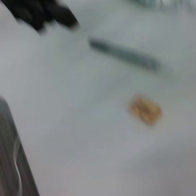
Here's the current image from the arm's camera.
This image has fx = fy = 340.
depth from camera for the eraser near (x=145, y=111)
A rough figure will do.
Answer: 35 centimeters
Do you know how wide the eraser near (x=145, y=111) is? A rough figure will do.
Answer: 2 centimeters
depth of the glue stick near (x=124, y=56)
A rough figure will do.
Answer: 42 centimeters
